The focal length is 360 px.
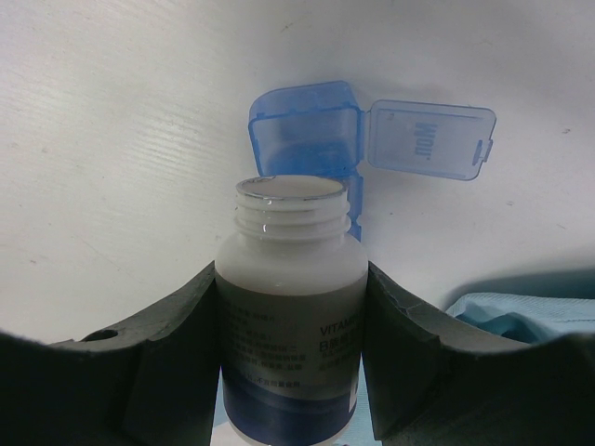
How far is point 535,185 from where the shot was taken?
178 mm

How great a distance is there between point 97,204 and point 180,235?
0.042 metres

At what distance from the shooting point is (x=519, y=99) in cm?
14.4

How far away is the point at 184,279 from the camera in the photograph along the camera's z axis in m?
0.217

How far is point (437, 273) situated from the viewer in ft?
0.751

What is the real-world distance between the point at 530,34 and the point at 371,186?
0.268 feet

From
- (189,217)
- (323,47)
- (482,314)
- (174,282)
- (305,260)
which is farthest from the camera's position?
(482,314)

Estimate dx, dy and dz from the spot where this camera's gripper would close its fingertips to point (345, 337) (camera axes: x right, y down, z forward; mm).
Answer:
(16, 17, -41)

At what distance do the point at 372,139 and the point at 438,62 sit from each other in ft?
0.126

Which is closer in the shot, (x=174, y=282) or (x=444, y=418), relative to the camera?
(x=444, y=418)

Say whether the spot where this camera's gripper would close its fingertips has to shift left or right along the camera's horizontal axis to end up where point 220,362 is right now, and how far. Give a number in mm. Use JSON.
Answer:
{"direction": "left", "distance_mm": 24}

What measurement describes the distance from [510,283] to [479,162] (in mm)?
162

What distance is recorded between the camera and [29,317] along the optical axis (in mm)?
238

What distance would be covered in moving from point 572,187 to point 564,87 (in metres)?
0.063

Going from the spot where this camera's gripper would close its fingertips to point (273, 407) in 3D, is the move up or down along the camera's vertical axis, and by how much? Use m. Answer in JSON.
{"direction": "down", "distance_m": 0.038}

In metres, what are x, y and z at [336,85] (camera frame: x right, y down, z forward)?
(0.014, -0.050, 0.130)

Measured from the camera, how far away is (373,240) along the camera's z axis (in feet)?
0.659

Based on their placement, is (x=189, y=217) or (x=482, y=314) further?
(x=482, y=314)

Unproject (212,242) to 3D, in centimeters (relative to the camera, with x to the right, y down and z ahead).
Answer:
(-4.6, 1.0, 19.5)

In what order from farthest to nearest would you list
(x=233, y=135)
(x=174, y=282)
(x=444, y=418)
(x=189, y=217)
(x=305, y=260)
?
(x=174, y=282) > (x=189, y=217) > (x=233, y=135) > (x=305, y=260) > (x=444, y=418)

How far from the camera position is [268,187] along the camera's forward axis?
109 mm

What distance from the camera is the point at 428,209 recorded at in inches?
7.33

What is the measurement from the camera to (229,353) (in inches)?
4.46

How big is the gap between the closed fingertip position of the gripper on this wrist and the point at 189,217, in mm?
64

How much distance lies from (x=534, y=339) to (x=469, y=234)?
0.118 metres

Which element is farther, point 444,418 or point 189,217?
point 189,217

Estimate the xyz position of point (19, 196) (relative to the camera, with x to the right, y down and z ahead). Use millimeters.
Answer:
(-127, -13, 164)
